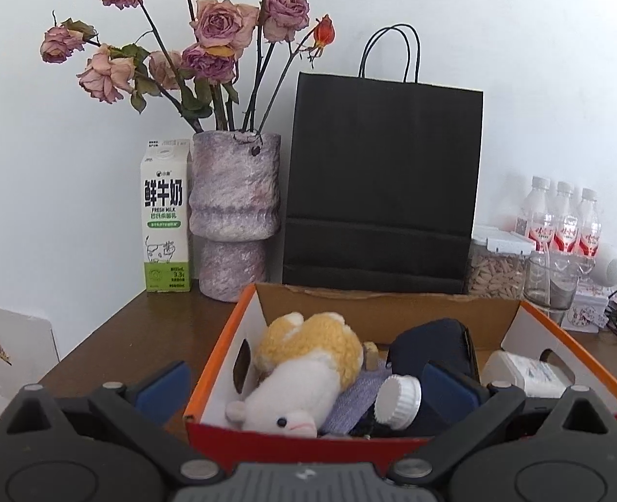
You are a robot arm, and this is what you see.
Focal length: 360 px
I'm trying to figure out if the milk carton at 165,220 or the white cap at 401,398 is closer to the camera. Which? Reply in plain English.
The white cap is the nearer one.
What's the distance to the plush toy at 306,371 from the camera position in centimeters? A rough figure will do. Reply in plain English.
Estimated at 24cm.
Which is nearest the camera out of pixel 503,181 and pixel 406,202? Reply in plain English.
It looks like pixel 406,202 is nearer.
How far from the camera would you say pixel 211,348 is in centimeters? A rough figure will do. Reply in plain English.
39cm, roughly.
Check: pixel 30,380 nearer than 180cm to camera?
Yep.
Quick one: depth of pixel 264,241 in centimeters? A rough figure will do. Reply in plain English.
Somewhere near 52cm.
Between pixel 36,345 and pixel 429,42, which is further from where the shot was taken? Reply in plain English.
It would be pixel 36,345.
